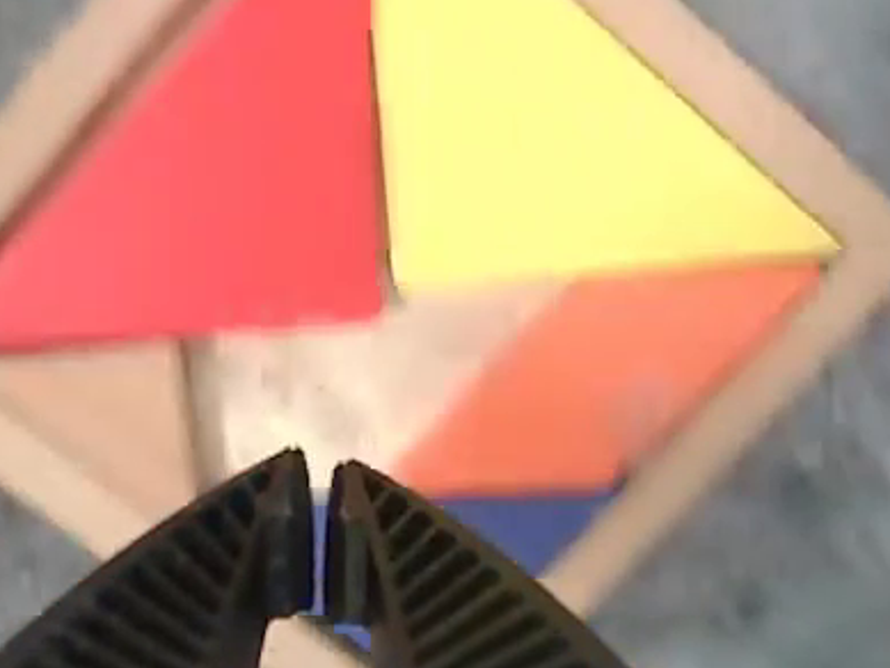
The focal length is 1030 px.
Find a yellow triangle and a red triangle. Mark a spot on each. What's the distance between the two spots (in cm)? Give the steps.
Yellow triangle: pixel (541, 152), depth ~ 15.7 cm
Red triangle: pixel (220, 207), depth ~ 15.5 cm
Gap across the image ~ 4.9 cm
Depth gap = 15.7 - 15.5 = 0.2 cm
Straight-line distance = sqrt(gap across the image**2 + depth gap**2) = sqrt(4.9**2 + 0.2**2) = 4.9 cm
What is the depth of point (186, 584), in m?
0.10
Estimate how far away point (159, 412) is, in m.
0.16
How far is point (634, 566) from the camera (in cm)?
17.6
